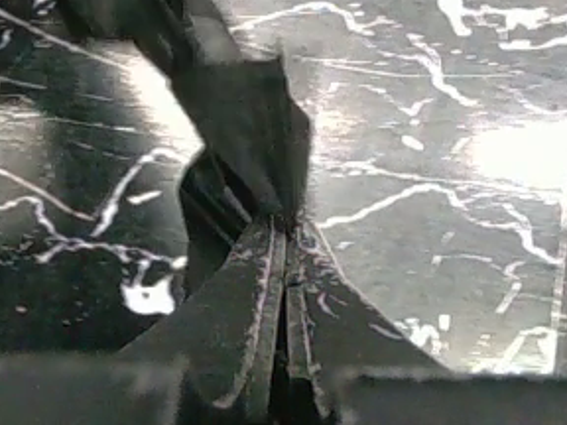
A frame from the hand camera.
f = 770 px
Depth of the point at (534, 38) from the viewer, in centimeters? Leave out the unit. 34.2
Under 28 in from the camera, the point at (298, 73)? yes
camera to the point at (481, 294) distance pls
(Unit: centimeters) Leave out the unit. 33.9
